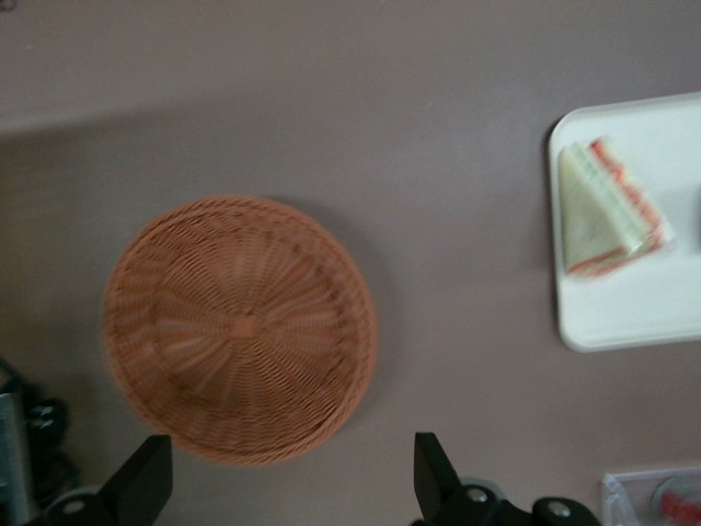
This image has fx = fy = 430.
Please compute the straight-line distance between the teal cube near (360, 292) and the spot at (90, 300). teal cube not visible
Quick one: depth of the cream tray? 19.1in
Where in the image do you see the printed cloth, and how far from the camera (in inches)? not visible
Find the round reddish-brown basket. Give the pixel, then the depth in inches. (241, 329), 19.1in
Roughly how much farther back than the sandwich near (608, 214) is the spot at (617, 293)? 3.0in
